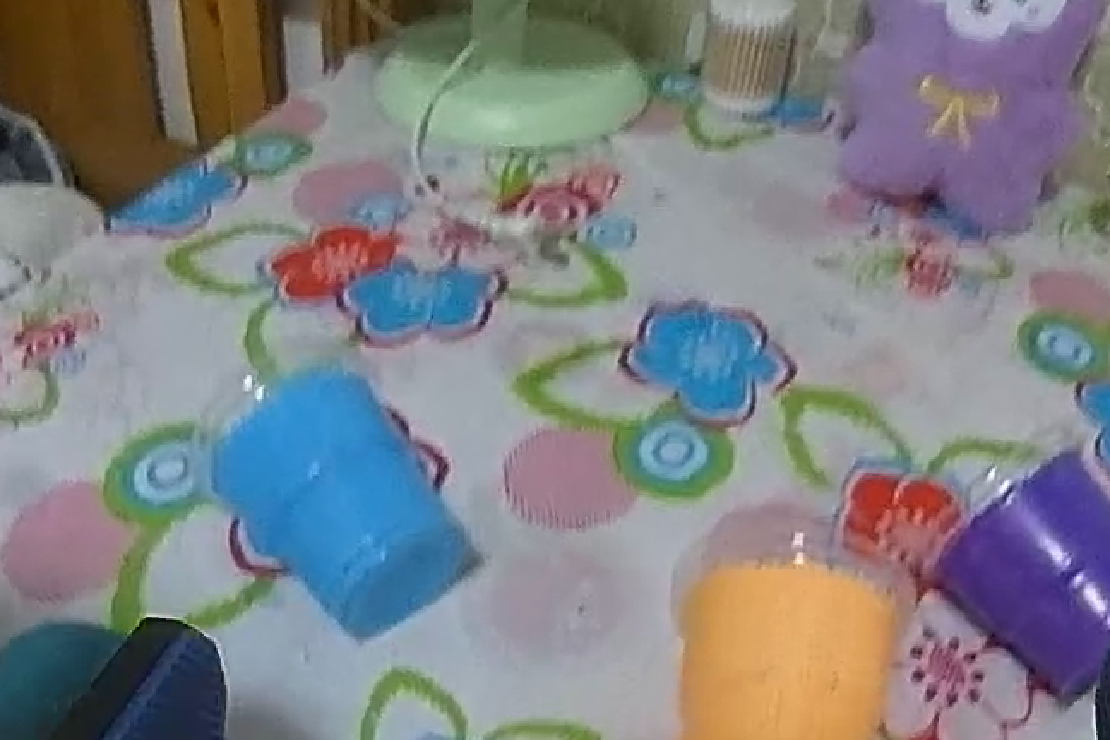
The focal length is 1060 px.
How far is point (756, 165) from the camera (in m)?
0.623
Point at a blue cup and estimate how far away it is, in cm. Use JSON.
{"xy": [336, 514], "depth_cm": 31.8}
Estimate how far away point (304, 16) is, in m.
0.804
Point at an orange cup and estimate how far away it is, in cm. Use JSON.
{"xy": [778, 696], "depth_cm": 27.8}
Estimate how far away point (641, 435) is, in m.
0.434
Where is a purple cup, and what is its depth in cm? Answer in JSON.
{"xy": [1047, 566], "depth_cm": 33.0}
